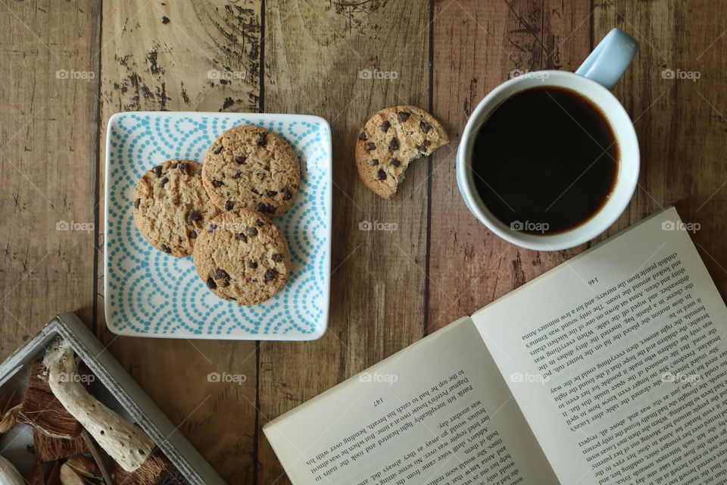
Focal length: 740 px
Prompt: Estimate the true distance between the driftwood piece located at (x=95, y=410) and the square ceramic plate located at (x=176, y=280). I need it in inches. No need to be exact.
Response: 3 inches

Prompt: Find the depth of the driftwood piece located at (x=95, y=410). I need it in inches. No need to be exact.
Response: 16 inches

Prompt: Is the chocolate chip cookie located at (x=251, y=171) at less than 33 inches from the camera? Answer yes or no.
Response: yes

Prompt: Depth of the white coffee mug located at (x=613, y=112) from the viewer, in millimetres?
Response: 369 millimetres

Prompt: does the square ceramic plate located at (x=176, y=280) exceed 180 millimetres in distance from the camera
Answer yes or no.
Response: yes

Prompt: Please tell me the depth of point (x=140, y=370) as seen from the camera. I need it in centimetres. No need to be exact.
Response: 42 centimetres

